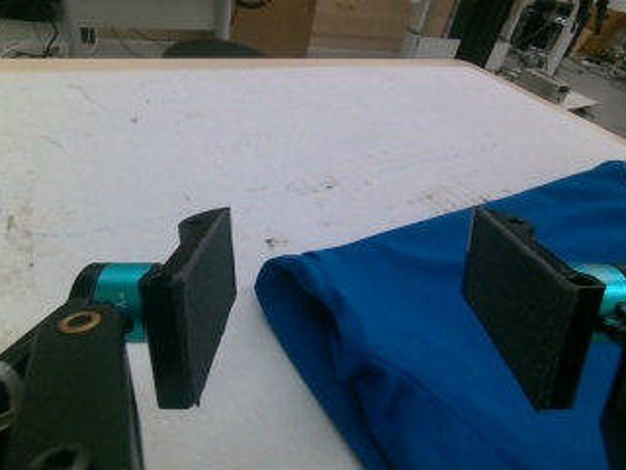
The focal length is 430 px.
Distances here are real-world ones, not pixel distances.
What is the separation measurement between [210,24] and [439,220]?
1.777 meters

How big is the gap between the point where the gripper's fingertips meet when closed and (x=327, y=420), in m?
0.081

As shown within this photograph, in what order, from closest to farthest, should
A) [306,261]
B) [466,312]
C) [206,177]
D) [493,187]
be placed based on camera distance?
[306,261], [466,312], [206,177], [493,187]

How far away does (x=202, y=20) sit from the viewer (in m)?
1.728

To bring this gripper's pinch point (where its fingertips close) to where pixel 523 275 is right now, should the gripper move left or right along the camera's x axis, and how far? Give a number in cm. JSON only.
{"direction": "right", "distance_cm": 3.3}

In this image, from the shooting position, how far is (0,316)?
16.7 cm

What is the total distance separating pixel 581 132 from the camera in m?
0.511

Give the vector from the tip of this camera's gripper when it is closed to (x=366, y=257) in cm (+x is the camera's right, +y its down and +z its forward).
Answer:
(2.1, 0.5, 12.7)

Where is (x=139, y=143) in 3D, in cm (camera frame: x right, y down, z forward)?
(-11.6, -6.1, 28.5)

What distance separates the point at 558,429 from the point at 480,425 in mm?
38

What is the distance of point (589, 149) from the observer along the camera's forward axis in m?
0.467

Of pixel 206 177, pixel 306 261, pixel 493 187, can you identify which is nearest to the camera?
pixel 306 261

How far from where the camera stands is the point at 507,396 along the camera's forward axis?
188 millimetres

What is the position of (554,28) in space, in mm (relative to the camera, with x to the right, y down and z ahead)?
(1819, -1556, 3172)

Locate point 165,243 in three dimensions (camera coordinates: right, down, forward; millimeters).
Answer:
(-76, 4, 217)

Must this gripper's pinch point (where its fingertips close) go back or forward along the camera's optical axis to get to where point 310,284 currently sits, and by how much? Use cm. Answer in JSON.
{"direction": "forward", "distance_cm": 6.3}

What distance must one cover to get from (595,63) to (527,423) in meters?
5.057

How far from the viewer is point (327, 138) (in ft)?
1.147

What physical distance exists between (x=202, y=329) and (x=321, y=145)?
26.8 cm

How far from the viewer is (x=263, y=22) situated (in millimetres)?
2138

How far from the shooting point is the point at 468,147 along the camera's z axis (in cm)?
39.5

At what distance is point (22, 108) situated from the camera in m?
0.288

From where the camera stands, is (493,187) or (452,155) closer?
(493,187)

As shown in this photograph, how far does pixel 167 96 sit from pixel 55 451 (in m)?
0.344

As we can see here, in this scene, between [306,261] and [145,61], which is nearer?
[306,261]

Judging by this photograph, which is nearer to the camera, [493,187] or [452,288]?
[452,288]

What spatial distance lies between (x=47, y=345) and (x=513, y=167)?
39.7cm
